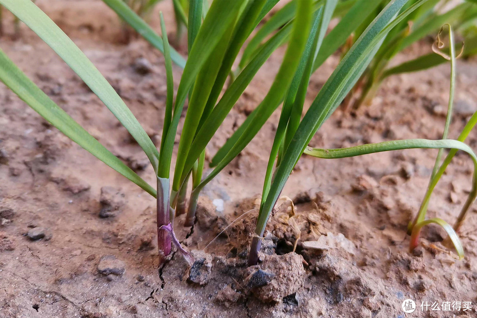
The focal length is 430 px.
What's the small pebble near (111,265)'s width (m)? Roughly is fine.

0.01 m.

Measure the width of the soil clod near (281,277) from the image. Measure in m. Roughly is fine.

0.02 m.

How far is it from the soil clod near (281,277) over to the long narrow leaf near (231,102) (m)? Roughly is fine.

0.07 m.

